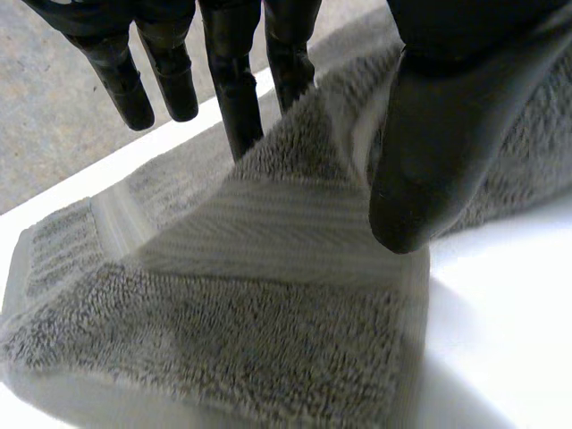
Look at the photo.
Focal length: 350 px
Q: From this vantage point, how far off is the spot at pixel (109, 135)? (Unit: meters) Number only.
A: 0.595
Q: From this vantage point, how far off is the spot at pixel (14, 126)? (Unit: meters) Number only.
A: 0.531
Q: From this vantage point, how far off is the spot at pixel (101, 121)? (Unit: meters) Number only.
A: 0.583
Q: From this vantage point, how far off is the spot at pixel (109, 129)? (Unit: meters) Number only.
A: 0.592
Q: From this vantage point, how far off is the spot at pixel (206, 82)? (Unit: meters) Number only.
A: 0.640
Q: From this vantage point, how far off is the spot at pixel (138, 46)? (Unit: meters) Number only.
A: 0.574
